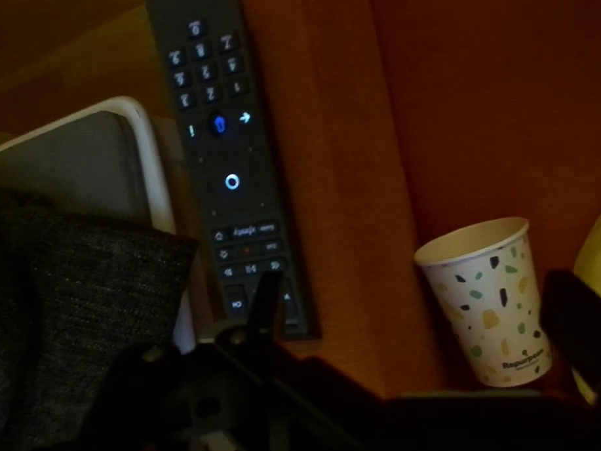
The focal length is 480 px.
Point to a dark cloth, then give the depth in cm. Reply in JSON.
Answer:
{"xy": [67, 316], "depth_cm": 46.5}

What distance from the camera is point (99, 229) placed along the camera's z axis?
490mm

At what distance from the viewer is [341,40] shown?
28.1cm

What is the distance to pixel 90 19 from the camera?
116.5cm

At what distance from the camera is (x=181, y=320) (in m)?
0.526

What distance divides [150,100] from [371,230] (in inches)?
38.23

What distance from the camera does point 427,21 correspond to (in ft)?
1.343

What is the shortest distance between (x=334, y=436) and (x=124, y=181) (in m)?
0.489

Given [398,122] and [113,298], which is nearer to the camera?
[398,122]

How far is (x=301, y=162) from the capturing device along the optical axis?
0.241m

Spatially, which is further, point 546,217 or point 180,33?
point 546,217

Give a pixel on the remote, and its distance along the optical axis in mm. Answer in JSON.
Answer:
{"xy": [231, 165], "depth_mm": 227}

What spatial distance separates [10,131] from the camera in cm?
128.3

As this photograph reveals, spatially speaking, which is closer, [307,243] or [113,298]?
[307,243]

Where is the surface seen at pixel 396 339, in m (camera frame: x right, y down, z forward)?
(0.059, 0.069, 0.288)

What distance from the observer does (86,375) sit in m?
0.457

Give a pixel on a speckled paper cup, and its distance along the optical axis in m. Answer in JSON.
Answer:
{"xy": [485, 302], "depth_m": 0.337}

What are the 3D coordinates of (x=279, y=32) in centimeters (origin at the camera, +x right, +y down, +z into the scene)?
(-1.0, -9.5, 23.8)

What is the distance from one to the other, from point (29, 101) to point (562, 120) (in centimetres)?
127.2

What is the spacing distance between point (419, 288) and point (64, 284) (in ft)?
1.097
